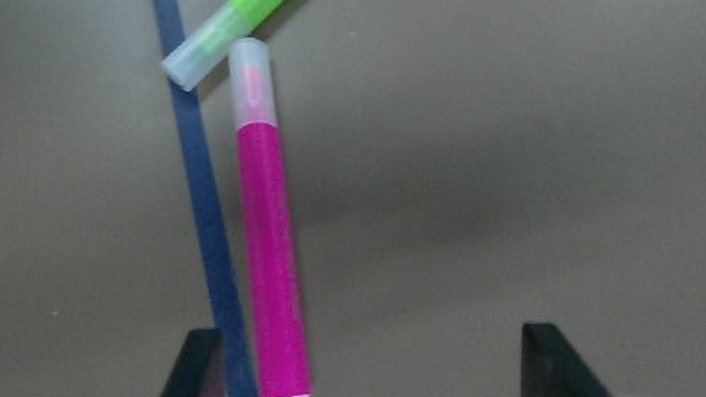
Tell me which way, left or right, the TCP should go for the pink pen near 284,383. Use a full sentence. In this image, the pink pen near 284,383 sits on the gripper's left.
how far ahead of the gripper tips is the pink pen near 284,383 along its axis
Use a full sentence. Moving straight along its axis, the tool tip reaches the level of the pink pen near 284,383 after 48 millimetres.
